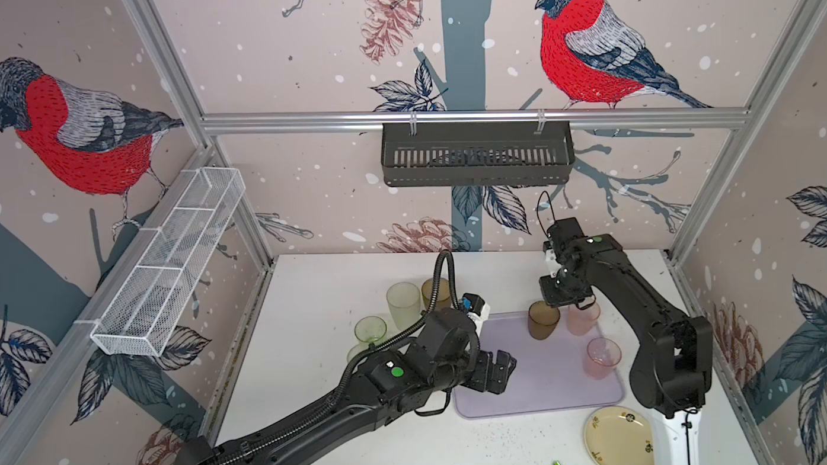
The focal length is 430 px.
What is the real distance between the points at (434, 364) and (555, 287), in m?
0.417
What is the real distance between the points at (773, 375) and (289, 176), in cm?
118.0
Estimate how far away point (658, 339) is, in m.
0.576
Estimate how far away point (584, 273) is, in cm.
74.3
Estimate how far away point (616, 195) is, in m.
1.127
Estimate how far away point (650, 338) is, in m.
0.577
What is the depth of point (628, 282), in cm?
66.7
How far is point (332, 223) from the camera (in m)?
1.184
